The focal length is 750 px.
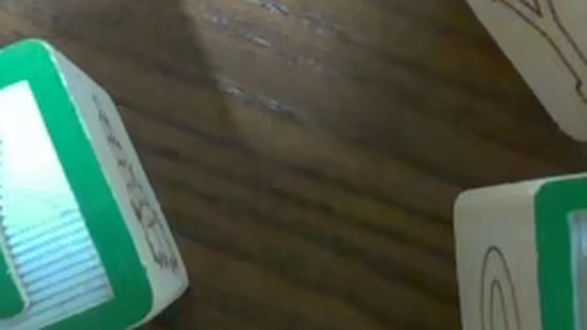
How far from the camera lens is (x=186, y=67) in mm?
101

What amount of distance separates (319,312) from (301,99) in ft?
0.094

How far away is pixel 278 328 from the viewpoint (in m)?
0.099

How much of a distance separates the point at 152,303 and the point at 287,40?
0.046 meters

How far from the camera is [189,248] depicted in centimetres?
9.9

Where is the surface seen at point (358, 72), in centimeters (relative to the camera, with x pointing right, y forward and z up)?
(0.8, 10.2, 1.2)

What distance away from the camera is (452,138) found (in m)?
0.102

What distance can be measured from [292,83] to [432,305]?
1.38 inches

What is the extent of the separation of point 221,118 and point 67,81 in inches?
1.24

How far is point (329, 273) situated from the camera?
0.100 meters

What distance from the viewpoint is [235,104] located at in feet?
0.332

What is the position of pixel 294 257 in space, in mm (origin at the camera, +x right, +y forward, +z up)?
(0, 100, -13)

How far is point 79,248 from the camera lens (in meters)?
0.069

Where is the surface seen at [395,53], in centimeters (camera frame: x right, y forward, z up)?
(1.3, 10.3, 1.5)

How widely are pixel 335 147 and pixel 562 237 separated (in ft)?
0.121

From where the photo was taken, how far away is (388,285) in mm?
100

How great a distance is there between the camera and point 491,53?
4.06 inches
